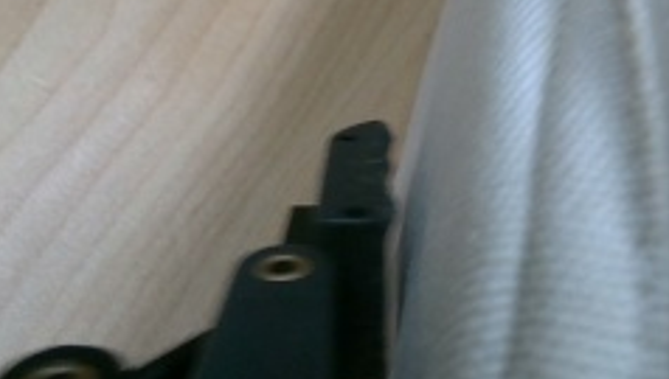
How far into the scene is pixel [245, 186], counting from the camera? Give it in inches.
6.0
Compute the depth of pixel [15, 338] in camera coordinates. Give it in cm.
12.5
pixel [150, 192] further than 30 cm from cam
no
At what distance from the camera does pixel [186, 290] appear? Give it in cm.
13.7
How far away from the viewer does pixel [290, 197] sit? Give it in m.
0.155
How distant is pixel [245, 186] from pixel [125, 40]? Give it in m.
0.053
